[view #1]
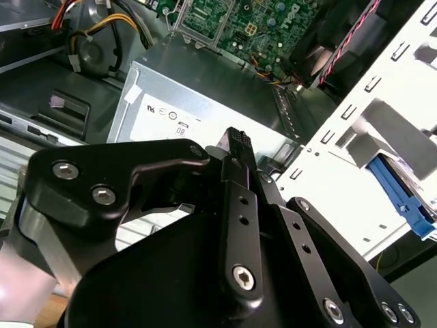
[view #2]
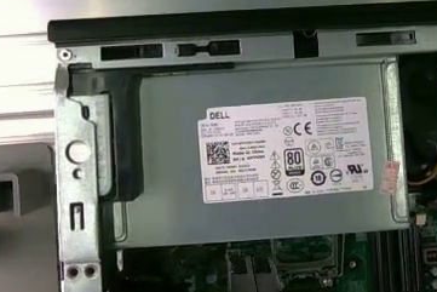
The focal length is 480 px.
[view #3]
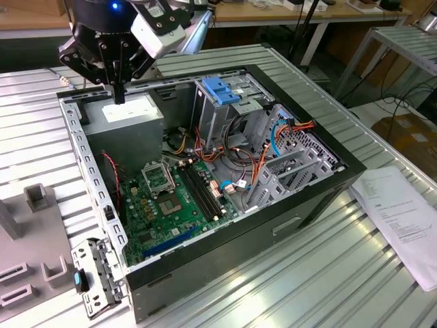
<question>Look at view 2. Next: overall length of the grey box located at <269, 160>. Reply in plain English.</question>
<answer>Lengthwise, the grey box located at <269, 160> comes in at around 4.7 inches.</answer>
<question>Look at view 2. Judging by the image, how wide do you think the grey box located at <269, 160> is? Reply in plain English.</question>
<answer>For the grey box located at <269, 160>, the width is 3.1 inches.</answer>
